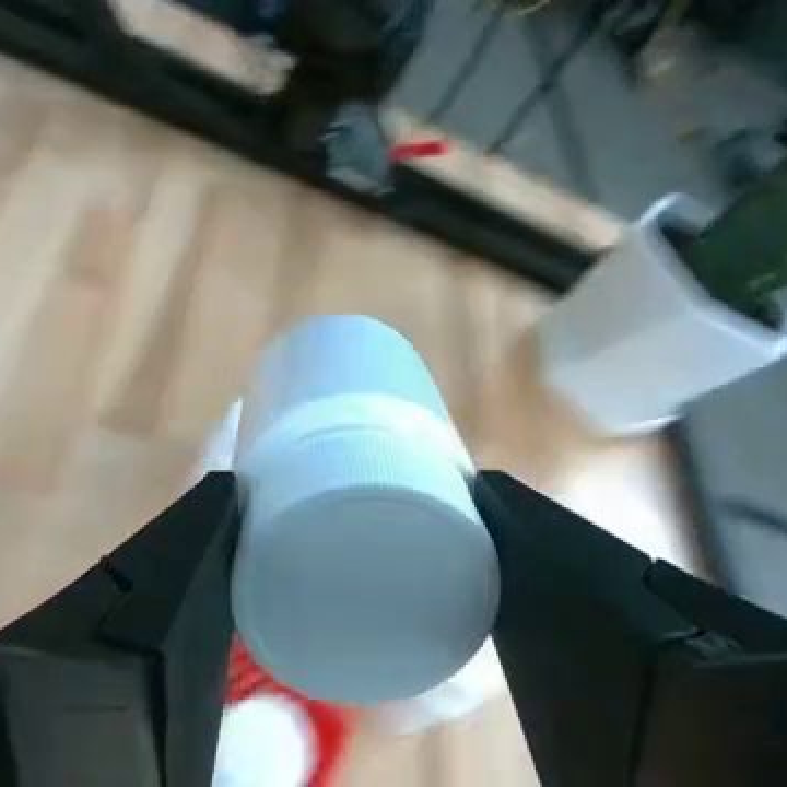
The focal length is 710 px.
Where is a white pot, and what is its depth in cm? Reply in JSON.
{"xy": [645, 342], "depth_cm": 48.8}
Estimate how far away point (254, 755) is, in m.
0.245
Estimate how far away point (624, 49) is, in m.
3.875
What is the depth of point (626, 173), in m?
2.997
